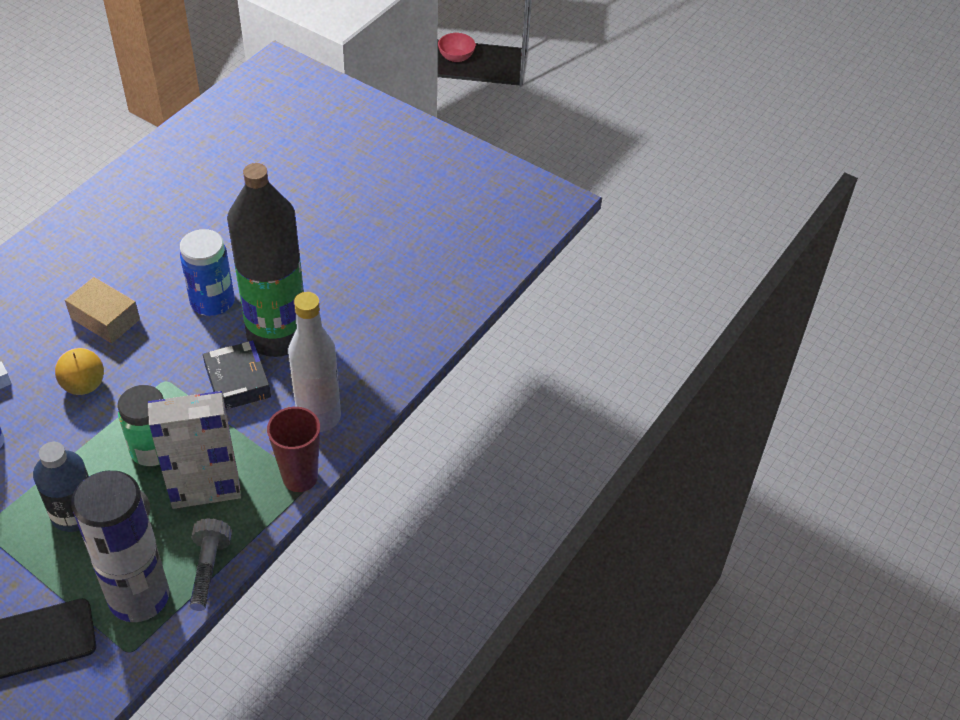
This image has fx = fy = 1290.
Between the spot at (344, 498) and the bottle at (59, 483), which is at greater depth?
spot at (344, 498)
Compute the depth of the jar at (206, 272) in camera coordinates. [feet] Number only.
5.9
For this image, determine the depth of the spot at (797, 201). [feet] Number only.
10.8
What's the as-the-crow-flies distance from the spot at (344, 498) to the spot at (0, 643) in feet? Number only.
3.9
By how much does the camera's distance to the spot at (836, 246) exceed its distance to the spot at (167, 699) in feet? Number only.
2.6
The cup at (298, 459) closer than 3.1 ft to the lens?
No
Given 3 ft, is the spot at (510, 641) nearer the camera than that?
No
